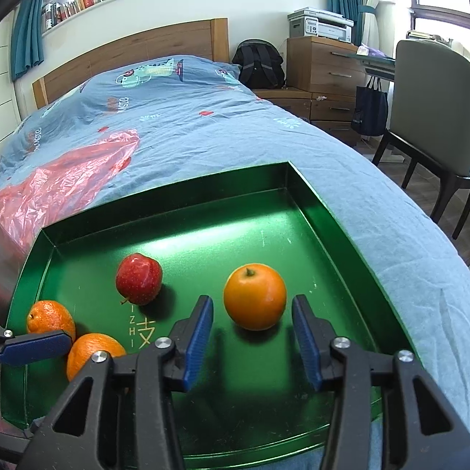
### Could a parallel gripper set to 4.5 centimeters close around the orange near (255,291)? True or false?
true

### Next, the distance between the green tray near (253,408) and the orange near (255,291).
7.0 centimeters

### distance camera the plastic sheet near (64,185)
27.8 centimeters

